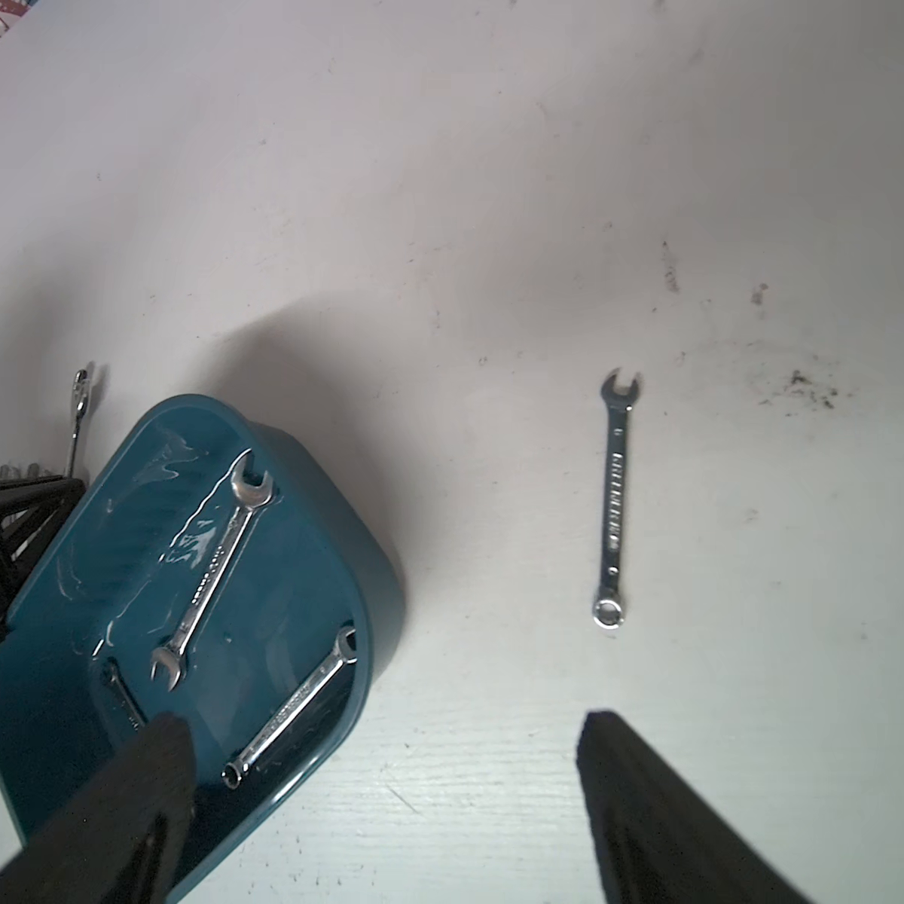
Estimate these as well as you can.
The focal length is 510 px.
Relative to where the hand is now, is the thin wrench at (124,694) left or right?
left
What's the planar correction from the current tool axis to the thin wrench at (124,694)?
left 0.166 metres, then down 0.189 metres
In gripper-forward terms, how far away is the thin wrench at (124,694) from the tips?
~0.159 metres
